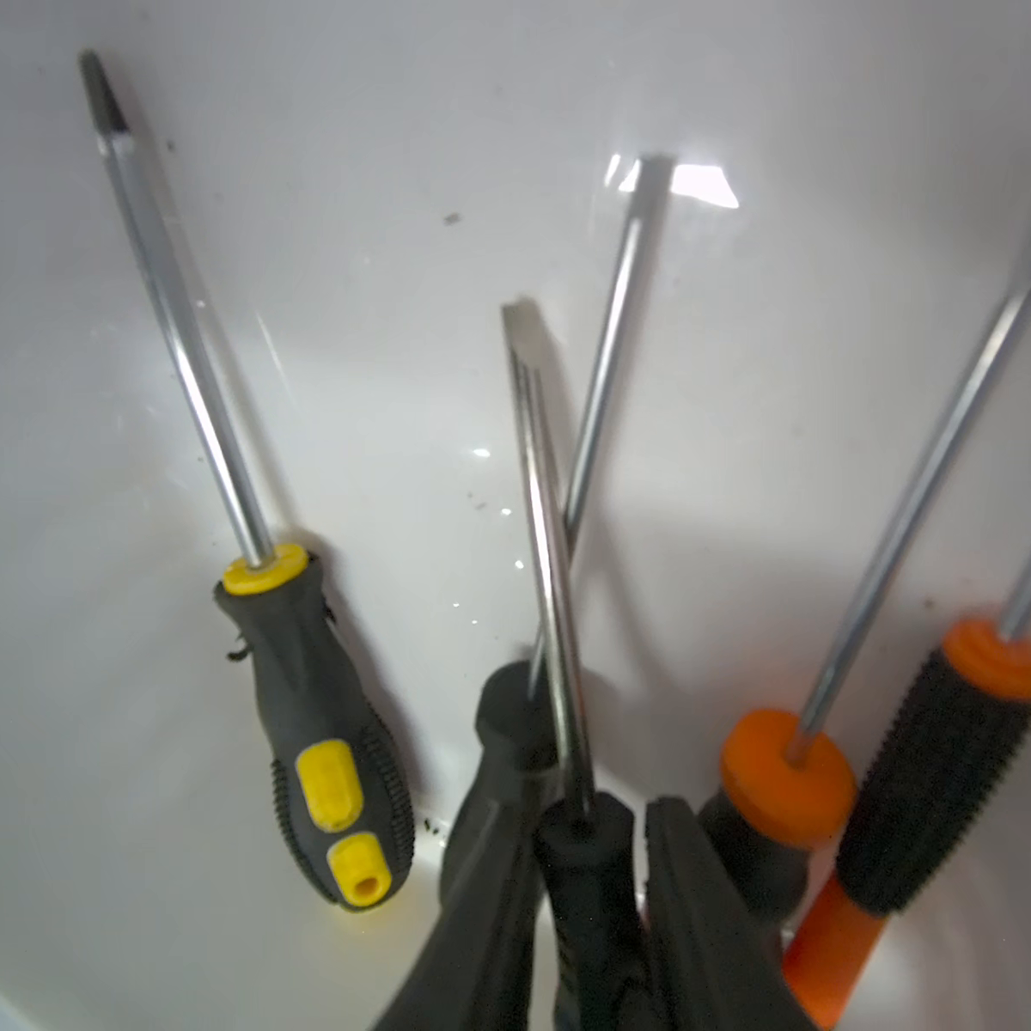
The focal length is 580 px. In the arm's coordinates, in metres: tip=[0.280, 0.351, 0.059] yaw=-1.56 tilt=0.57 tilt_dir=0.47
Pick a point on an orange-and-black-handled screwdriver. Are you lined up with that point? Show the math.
Orange-and-black-handled screwdriver: at (781, 803)
Going straight down, the gripper lands at: (618, 784)
Gap right in the image ≈ 0.030 m
Gap up in the image ≈ 0.008 m (as if seen from straight overhead; perspective puts the point's pixel below the landing spot)
Image right, in the arm's axes = (cos(yaw), sin(yaw)) = (cos(-1.56), sin(-1.56)) = (0.011, -1.000)
Image up, in the arm's axes = (-sin(yaw), cos(yaw)) = (1.000, 0.011)
Move = gap right × image right + gap up × image up = 0.030 × (0.011, -1.000) + 0.008 × (1.000, 0.011) = (0.008, -0.030) m
Goal = tip + move = (0.280, 0.351) + (0.008, -0.030) = (0.288, 0.321) m
Distance to move = √(0.008² + (-0.030)²) = 0.031 m
Lined up (within 0.02 m)? 0.031 ≥ 0.02, so no
